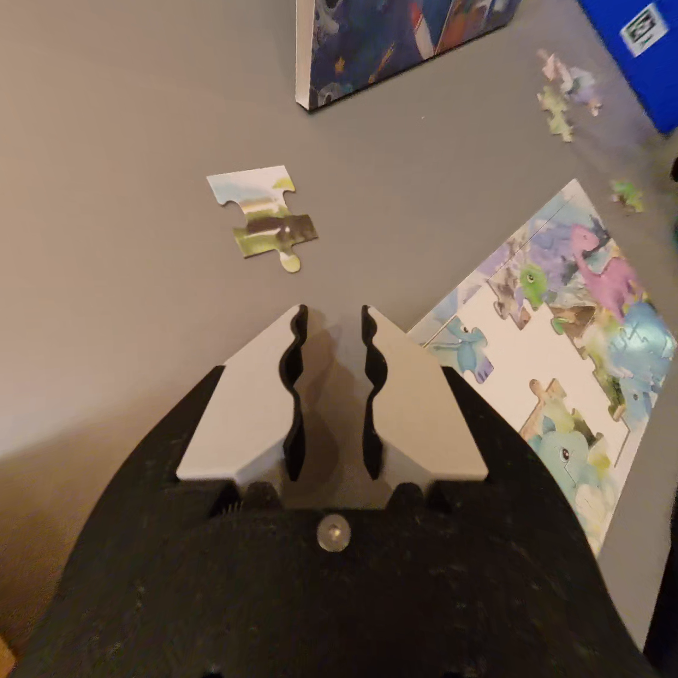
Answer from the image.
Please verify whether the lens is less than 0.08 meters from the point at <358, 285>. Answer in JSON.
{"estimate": false}
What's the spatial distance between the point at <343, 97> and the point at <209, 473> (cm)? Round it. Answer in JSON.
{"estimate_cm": 24}
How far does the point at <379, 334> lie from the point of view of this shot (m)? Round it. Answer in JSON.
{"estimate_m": 0.11}
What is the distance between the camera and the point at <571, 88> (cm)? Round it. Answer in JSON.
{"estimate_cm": 33}
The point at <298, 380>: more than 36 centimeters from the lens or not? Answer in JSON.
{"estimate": false}
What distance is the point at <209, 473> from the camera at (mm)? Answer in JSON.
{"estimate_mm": 64}
